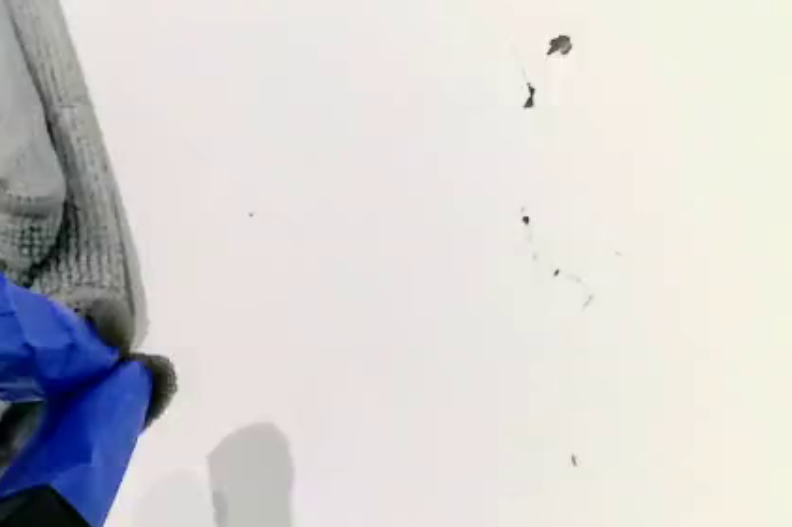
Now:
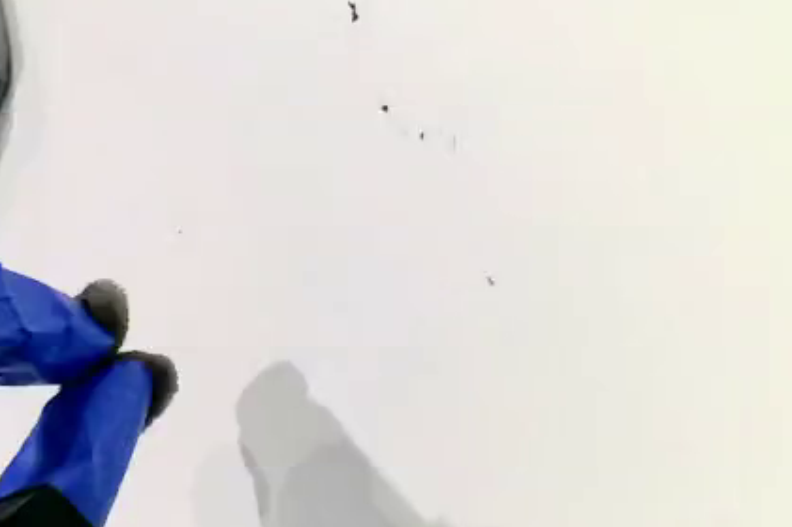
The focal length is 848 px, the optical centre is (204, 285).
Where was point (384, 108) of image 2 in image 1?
[525, 219]
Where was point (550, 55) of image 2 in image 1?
[731, 271]
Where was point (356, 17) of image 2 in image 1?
[530, 104]
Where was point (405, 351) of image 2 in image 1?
[455, 474]
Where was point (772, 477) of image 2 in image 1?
out of view
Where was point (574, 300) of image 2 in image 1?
out of view
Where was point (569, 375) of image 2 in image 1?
out of view
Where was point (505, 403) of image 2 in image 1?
out of view
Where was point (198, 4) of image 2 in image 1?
out of view
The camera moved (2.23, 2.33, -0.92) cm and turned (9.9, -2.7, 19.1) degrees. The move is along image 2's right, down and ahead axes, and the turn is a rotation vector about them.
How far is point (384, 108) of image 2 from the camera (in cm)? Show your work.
Match in image 1: (525, 219)
Lens distortion: small
With the camera's turn undone = (525, 219) rotated by (-9.9, 2.7, -19.1) degrees = (552, 254)
Shift in x = 552 - 384 = 168 px
Pixels from centre = 552 - 204 = 348 px
Depth = (focal length * move right - pixels from centre * move ahead) / shift = (848 * 2.23 - 348 * (-0.92)) / 168 = (1891.04 - (-320.16)) / 168 = 2211.2 / 168 = 13.2 cm
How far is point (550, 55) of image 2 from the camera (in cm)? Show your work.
Match in image 1: (731, 271)
Lens distortion: small
With the camera's turn undone = (731, 271) rotated by (-9.9, 2.7, -19.1) degrees = (774, 234)
Shift in x = 774 - 550 = 224 px
Pixels from centre = 774 - 204 = 570 px
Depth = (focal length * move right - pixels from centre * move ahead) / shift = (848 * 2.23 - 570 * (-0.92)) / 224 = (1891.04 - (-524.4)) / 224 = 2415.44 / 224 = 10.8 cm
